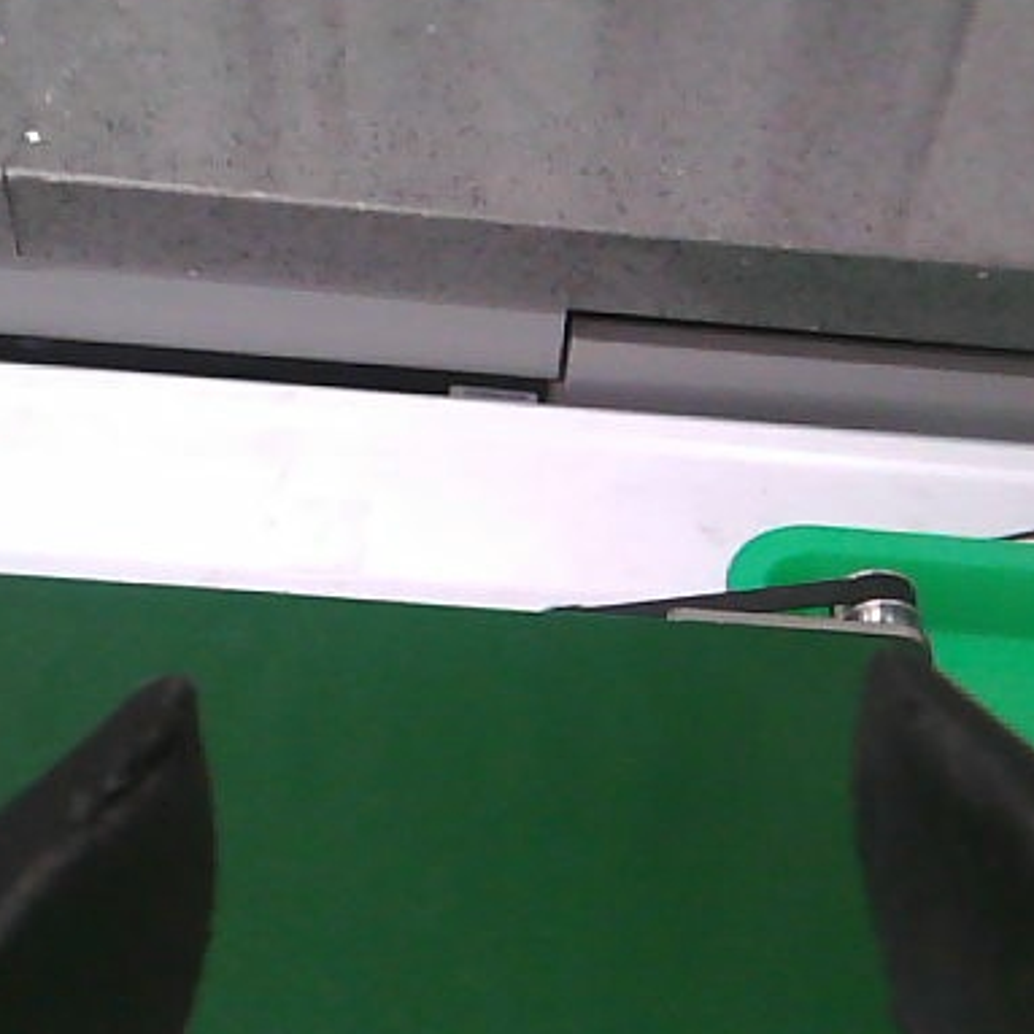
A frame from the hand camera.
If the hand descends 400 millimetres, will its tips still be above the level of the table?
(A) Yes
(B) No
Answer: (B)
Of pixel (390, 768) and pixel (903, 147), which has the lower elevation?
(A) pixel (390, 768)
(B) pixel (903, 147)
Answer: (A)
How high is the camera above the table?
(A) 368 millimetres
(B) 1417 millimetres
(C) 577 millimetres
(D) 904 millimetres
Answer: (A)
